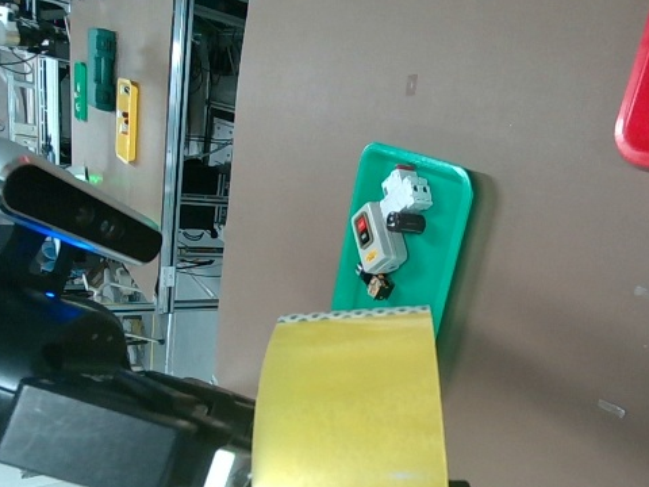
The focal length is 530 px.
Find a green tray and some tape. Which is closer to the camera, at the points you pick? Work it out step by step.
Green tray: pixel (421, 282), depth ~ 77.8 cm
Tape: pixel (349, 464), depth ~ 13.4 cm
Compare the depths: 13.4 < 77.8
Answer: tape
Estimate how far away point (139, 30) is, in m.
2.090
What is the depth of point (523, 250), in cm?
64.0
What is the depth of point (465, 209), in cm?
68.8
